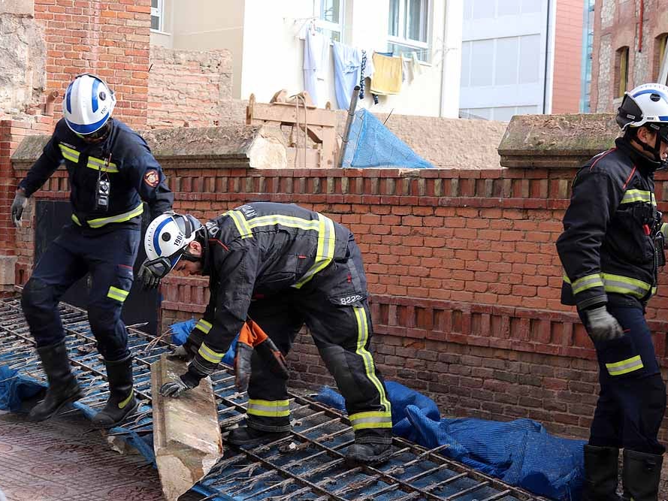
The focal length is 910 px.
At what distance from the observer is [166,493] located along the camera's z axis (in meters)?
4.72

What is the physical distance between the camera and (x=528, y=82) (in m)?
43.1

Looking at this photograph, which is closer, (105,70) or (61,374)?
(61,374)

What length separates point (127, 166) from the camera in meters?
5.84

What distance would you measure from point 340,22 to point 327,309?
66.5ft

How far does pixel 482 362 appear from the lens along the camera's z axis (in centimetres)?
642

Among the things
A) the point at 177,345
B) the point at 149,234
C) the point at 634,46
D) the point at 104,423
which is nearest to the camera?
the point at 149,234

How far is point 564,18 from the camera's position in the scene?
45.1 m

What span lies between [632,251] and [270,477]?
232 cm

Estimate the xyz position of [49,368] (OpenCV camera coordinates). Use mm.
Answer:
(-1870, 774, 5978)

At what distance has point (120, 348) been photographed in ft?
19.2

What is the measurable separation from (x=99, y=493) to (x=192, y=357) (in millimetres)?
933

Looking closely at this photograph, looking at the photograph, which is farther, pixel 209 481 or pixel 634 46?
pixel 634 46

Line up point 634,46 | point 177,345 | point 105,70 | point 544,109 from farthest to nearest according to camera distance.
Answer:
point 544,109
point 634,46
point 105,70
point 177,345

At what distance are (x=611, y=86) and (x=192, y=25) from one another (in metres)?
13.7

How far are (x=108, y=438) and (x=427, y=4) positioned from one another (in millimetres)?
22865

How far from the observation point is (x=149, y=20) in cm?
1102

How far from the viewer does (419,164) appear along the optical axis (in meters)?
11.6

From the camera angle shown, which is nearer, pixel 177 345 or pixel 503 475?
pixel 503 475

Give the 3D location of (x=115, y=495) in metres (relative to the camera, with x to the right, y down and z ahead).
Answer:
(-1.22, 1.36, 5.08)

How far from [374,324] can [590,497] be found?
2434mm

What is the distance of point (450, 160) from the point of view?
1700cm

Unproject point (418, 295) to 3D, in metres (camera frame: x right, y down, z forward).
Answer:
(0.63, 0.33, 6.76)
